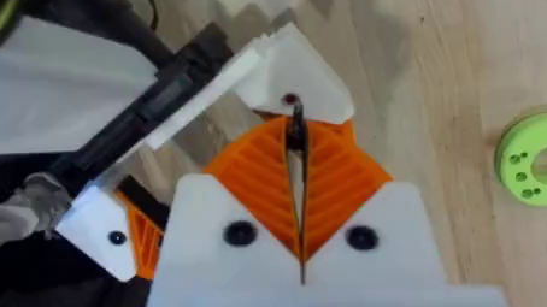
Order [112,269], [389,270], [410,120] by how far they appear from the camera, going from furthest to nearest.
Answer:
[410,120] > [112,269] > [389,270]

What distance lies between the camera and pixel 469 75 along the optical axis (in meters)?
0.378

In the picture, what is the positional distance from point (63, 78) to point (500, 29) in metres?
0.344

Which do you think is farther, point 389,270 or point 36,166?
point 36,166

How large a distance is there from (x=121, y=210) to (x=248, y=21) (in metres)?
0.203

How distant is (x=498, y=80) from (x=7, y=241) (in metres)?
1.537

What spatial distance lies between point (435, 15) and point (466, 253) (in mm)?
249

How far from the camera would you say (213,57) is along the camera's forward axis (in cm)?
20.5

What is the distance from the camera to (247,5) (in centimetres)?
37.1

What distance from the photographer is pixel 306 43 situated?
0.210 meters

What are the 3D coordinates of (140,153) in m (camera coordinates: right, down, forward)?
(-0.130, -0.001, 0.441)

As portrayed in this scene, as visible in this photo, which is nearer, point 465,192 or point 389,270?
point 389,270

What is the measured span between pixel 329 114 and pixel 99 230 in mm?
144

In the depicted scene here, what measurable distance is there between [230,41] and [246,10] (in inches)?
1.22

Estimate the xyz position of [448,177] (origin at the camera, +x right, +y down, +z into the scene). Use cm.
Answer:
(17.0, 2.3, 42.1)

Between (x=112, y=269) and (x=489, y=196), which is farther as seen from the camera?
(x=489, y=196)

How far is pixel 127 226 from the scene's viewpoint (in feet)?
0.840

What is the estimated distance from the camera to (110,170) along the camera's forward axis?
0.855ft

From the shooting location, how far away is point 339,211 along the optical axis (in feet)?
0.513

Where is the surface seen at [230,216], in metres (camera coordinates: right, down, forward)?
(-0.014, 0.020, 0.148)

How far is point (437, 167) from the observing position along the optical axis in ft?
1.372

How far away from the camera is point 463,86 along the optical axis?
15.06 inches

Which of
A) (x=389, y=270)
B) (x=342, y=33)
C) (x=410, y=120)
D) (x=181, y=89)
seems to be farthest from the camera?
(x=410, y=120)
